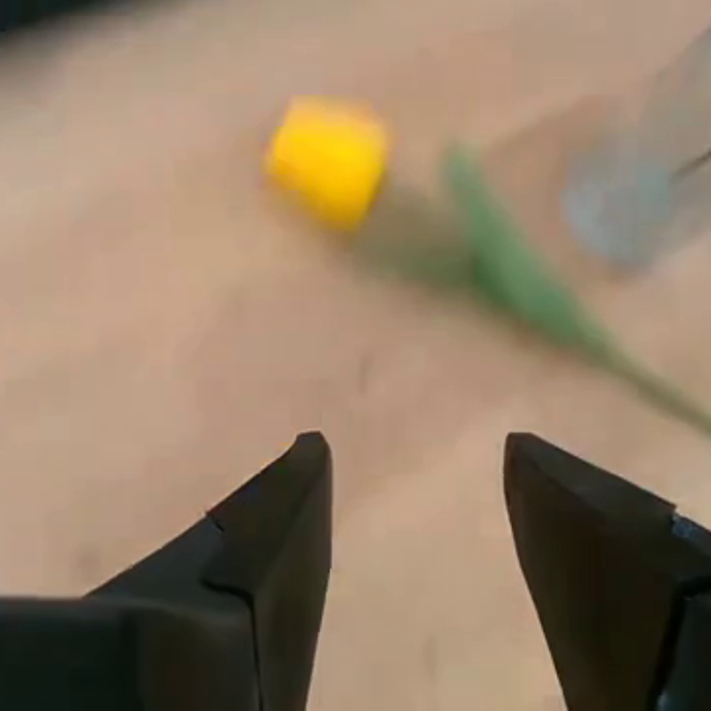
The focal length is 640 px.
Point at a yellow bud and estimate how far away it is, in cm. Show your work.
Location: (328, 160)
Endpoints: (276, 132), (382, 185)
Apparent size = sqrt((382 - 276)**2 + (185 - 132)**2) = 119 px
Actual size ~ 4.3 cm
Distance = focal length * actual size / apparent size = 640 * 4.3 / 119 = 23.1 cm
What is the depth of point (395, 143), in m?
0.259
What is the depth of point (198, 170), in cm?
23.8
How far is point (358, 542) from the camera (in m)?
0.223
